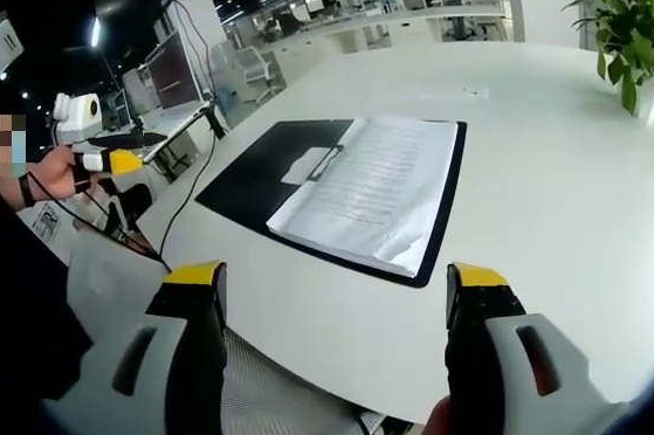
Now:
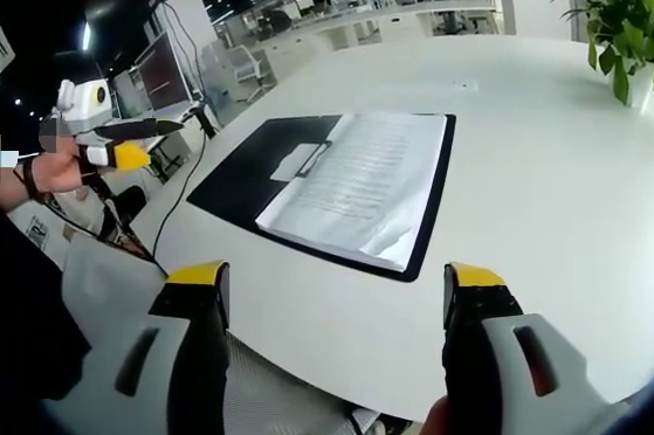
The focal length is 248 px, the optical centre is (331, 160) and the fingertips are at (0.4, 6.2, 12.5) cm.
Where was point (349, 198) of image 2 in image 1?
[361, 203]
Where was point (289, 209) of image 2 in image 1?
[301, 213]
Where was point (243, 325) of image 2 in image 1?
[251, 327]
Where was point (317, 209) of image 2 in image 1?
[329, 214]
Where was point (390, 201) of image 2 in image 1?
[402, 207]
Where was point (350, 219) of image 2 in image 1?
[362, 224]
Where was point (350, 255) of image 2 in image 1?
[362, 260]
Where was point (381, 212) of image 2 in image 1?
[393, 218]
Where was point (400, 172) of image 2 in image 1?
[412, 179]
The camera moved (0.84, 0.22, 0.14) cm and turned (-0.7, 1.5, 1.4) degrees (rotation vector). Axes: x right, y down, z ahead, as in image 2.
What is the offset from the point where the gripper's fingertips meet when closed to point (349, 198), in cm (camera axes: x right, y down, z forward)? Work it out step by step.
In image 1: (361, 203)
Lens distortion: small
Corrected for the turn = (361, 203) rotated by (0.7, -1.5, -1.4) degrees = (355, 199)
Disparity in x = 355 - 349 = 6 px, too small to triangulate
Depth by eye: about 32.1 cm
Right of the camera = (x - centre x) * depth / focal length = (349 - 331) * 32.1 / 248 = 2.3 cm
Down from the camera = (y - centre y) * depth / focal length = (198 - 160) * 32.1 / 248 = 4.9 cm
From the fingertips = (right, down, depth) - fingertips = (2.3, 4.9, 32.1) - (0.4, 6.2, 12.5) = (1.9, -1.3, 19.6) cm
Is that point where the fingertips would close? no
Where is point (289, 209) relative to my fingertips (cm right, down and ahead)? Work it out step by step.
In image 1: (301, 213)
Lens distortion: small
Corrected for the turn = (301, 213) rotated by (0.7, -1.5, -1.4) degrees = (296, 211)
Disparity in x = 296 - 289 = 7 px, too small to triangulate
Depth by eye: about 33.9 cm
Right of the camera: about -5.8 cm
Down from the camera: about 6.9 cm
From the fingertips = (right, down, depth) - fingertips = (-5.8, 6.9, 33.9) - (0.4, 6.2, 12.5) = (-6.2, 0.7, 21.4) cm
Is that point where the fingertips would close? no
